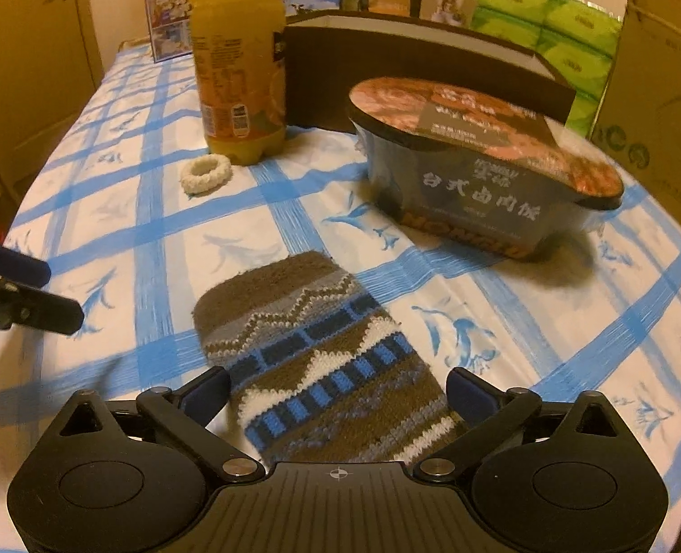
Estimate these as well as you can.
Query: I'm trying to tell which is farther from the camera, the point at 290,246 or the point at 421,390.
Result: The point at 290,246.
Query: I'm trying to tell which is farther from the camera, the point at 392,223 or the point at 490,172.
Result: The point at 392,223.
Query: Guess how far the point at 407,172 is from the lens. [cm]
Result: 20.4 cm.
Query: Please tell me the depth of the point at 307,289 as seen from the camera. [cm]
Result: 18.2 cm.
